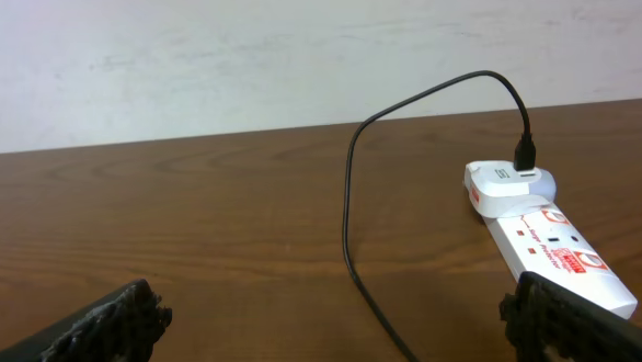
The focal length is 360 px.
the strip at pixel (x=549, y=242) camera range (centimetres) = 29.5
measured distance the point at (x=436, y=176) to the strip at pixel (x=549, y=242) (centimetres) = 16.7
depth at the point at (x=582, y=216) (centimetres) = 34.9
the point at (x=150, y=338) distance to camera (centimetres) = 9.2
range to the point at (x=436, y=176) (centimetres) = 44.4
Distance (the point at (x=545, y=213), the point at (x=582, y=216)) (centimetres) = 6.2
